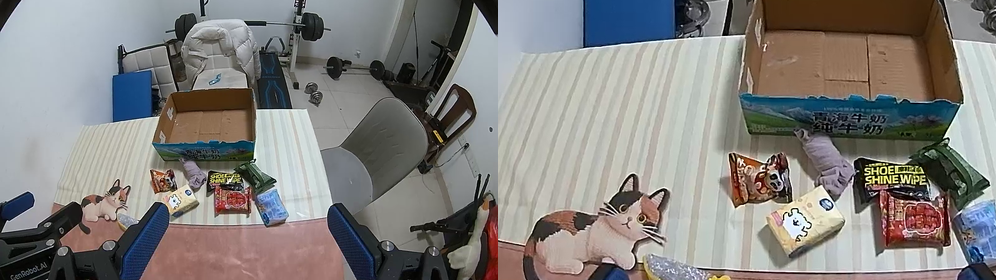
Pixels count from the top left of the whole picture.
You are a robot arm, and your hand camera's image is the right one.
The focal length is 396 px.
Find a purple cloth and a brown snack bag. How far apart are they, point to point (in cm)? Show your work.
Purple cloth: pixel (827, 163), depth ~ 59.1 cm
Brown snack bag: pixel (758, 178), depth ~ 56.7 cm
Offset in the image plane ~ 10.2 cm
Depth offset = 59.1 - 56.7 = 2.4 cm
Distance = sqrt(offset in the image plane**2 + depth offset**2) = sqrt(10.2**2 + 2.4**2) = 10.5 cm
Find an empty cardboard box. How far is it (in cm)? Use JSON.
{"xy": [848, 55], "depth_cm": 71.8}
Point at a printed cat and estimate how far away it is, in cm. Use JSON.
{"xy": [595, 231], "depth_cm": 56.8}
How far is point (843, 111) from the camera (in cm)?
57.5
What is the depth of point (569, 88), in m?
0.712
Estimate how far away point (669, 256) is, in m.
0.549
